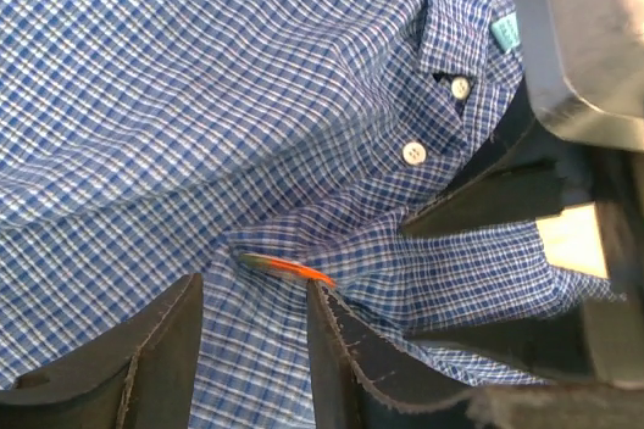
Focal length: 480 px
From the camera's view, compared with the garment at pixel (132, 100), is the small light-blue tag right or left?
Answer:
right
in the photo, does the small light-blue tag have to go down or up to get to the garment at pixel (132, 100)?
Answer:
down
